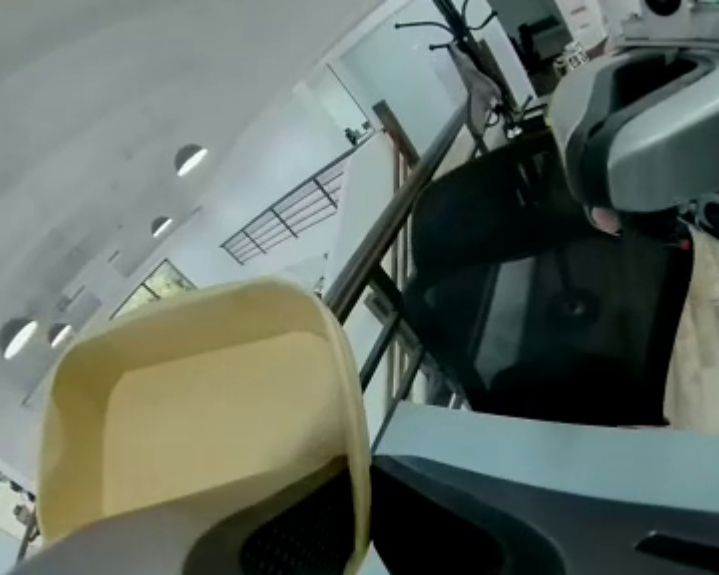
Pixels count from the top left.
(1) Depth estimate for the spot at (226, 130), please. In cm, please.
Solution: about 489.8 cm
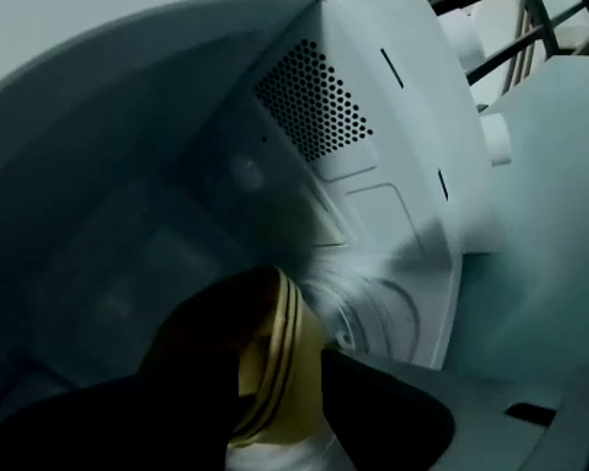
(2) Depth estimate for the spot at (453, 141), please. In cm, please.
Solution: about 12.0 cm
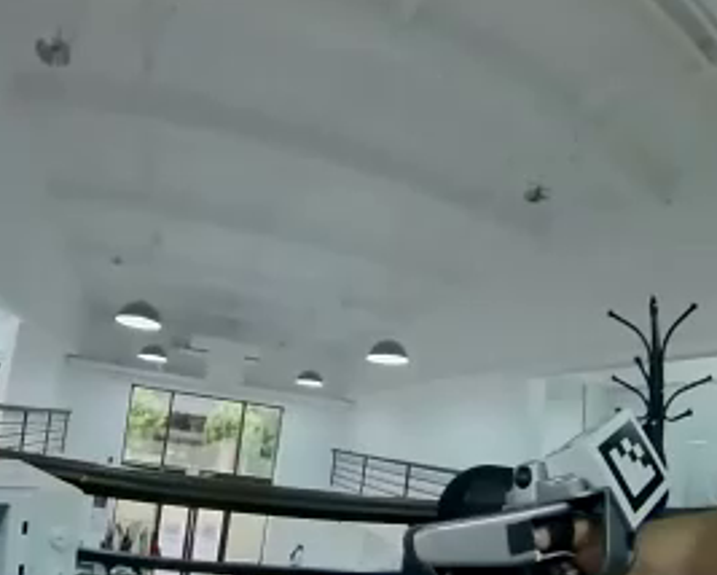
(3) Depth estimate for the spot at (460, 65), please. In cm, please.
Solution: about 269.4 cm
